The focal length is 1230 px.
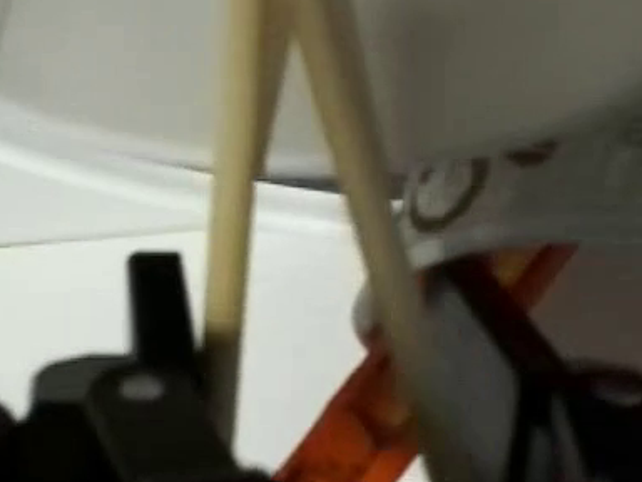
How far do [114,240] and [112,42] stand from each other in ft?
1.318

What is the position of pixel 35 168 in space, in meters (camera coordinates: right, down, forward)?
(-0.094, -0.024, 0.397)

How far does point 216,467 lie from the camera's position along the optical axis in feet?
0.373

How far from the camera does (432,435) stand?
0.489 ft

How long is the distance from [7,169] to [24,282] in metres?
0.091

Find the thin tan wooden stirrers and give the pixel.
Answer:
(239,151)

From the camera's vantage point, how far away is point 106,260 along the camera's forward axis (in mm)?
536

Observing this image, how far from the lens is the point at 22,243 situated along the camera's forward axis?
1.828 feet

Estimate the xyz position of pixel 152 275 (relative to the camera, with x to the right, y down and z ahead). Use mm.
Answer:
(-21, 4, 156)

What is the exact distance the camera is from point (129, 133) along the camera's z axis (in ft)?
0.463

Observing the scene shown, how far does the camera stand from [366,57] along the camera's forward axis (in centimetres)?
14.5

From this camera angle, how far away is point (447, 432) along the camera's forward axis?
0.490ft

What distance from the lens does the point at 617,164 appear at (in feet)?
0.532
